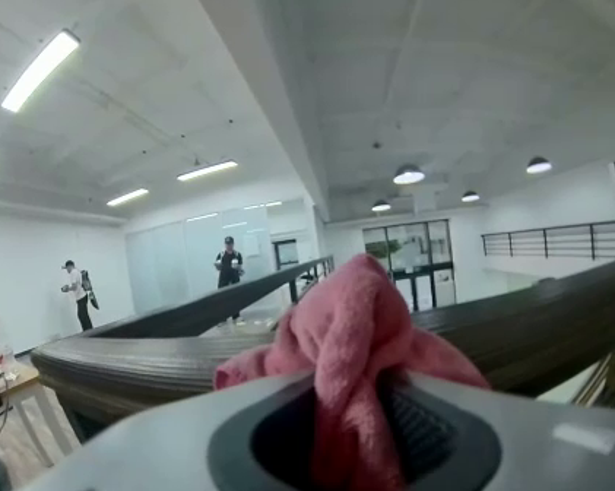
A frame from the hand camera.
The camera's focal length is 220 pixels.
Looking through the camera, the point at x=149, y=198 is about 16.9 feet away.
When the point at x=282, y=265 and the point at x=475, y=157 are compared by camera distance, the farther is the point at x=282, y=265.
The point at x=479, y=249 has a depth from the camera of 22.2 feet.
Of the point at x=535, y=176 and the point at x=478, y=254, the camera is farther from the point at x=478, y=254.
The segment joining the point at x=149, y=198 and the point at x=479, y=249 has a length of 35.4 feet.
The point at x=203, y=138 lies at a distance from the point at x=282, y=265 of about 16.4 feet.
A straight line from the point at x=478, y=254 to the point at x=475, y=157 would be 12.7 feet long.
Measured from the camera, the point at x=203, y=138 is 13.0 feet away.
